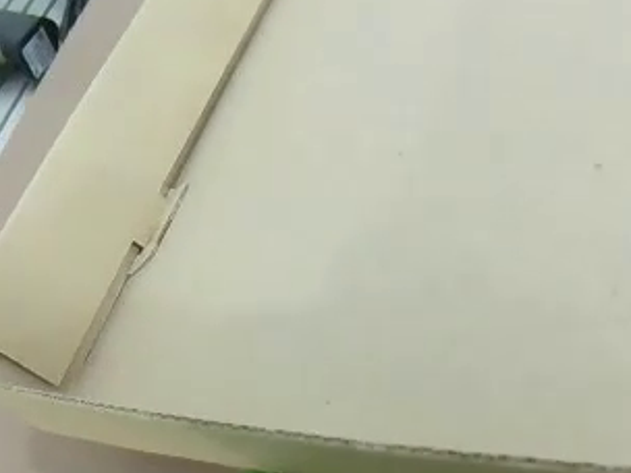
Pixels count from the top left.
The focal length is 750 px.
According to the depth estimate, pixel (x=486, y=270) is 149 mm from the camera.
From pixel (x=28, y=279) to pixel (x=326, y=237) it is 91 mm.
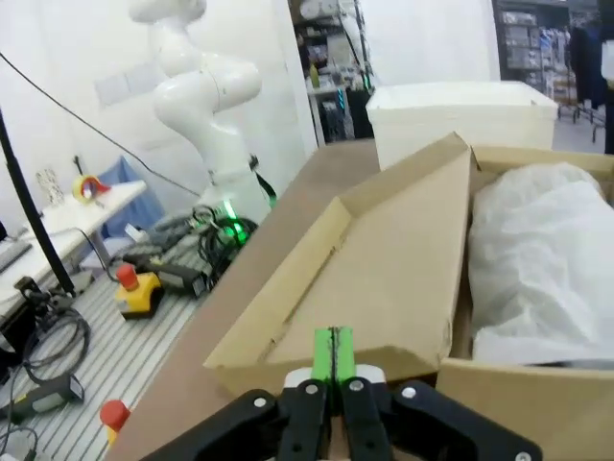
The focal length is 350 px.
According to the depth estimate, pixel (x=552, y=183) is 303 mm from the camera.
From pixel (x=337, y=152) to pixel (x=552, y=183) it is 588 mm.
